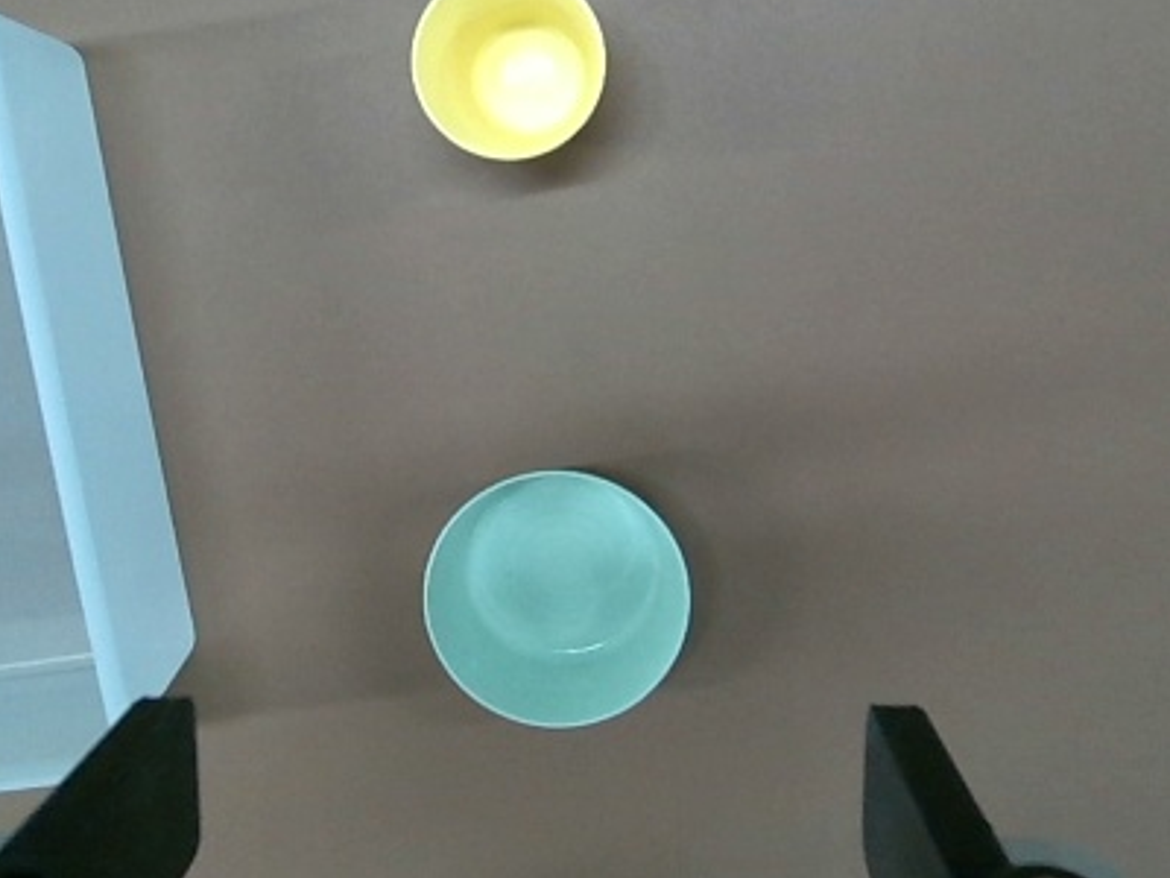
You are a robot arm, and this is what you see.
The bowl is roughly 4.9 inches across.
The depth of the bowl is 21.8 inches.
